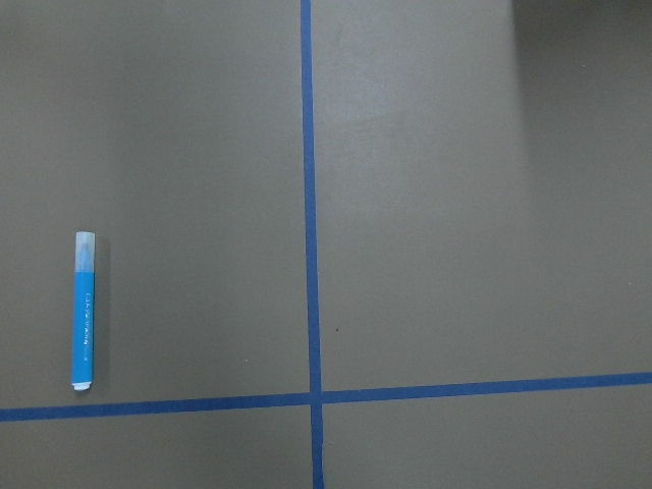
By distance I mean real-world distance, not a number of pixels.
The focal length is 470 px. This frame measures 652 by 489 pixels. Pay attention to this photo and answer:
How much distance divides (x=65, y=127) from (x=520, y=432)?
49.3 cm

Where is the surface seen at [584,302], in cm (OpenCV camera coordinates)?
(23.7, 5.4, 43.1)

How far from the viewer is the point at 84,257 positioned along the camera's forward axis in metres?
0.406

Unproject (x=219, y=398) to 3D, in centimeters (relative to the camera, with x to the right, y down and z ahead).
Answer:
(-9.1, 13.3, 40.0)

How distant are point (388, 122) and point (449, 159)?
2.69 inches

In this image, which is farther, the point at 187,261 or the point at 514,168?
the point at 514,168

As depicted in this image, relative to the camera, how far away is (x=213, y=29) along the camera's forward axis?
463 mm

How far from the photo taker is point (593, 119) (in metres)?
0.465

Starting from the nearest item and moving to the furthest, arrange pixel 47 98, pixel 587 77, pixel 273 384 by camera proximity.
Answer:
pixel 273 384 < pixel 47 98 < pixel 587 77

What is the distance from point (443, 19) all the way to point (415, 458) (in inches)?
16.55

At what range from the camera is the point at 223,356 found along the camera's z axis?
40.7 centimetres

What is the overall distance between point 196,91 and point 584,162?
382 mm

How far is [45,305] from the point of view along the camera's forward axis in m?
0.407

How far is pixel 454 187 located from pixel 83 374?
1.198 ft

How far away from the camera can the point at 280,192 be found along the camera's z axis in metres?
0.436

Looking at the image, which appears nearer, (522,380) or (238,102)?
(522,380)

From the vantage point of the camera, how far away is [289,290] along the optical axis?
42.0 centimetres

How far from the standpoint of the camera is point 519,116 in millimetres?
462

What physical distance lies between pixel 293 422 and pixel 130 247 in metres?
0.210

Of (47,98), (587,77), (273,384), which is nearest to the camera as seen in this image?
(273,384)

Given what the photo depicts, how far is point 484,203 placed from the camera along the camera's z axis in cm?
44.4

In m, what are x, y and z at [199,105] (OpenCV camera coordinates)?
(-0.121, -0.131, 0.448)

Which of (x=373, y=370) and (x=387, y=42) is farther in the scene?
(x=387, y=42)
